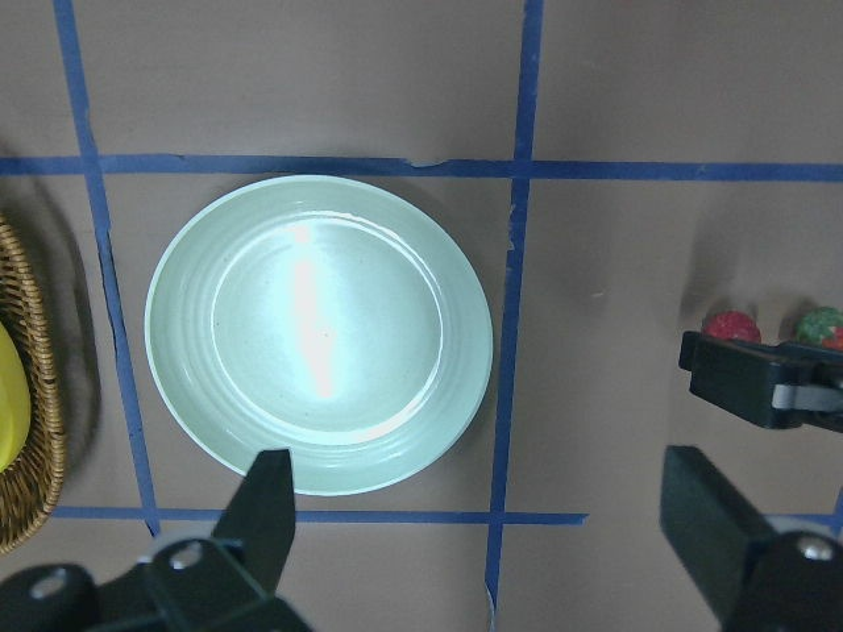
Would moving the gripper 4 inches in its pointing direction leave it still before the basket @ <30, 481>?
yes
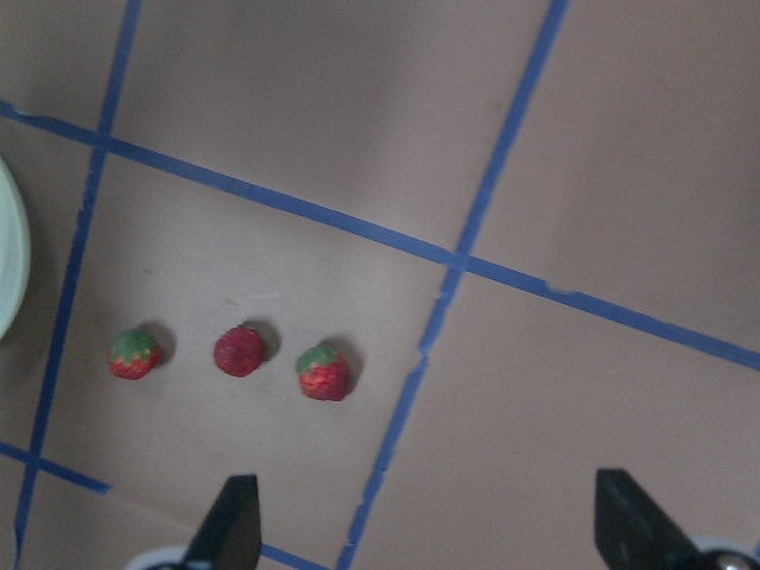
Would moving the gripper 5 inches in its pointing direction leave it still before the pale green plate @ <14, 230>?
yes
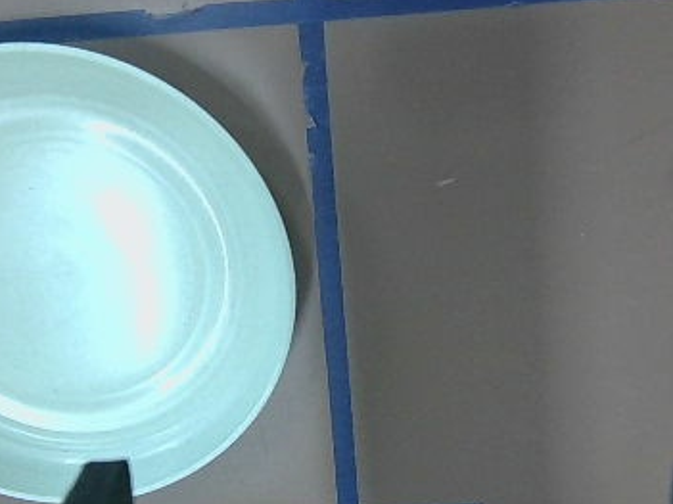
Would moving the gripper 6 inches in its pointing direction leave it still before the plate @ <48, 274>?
yes
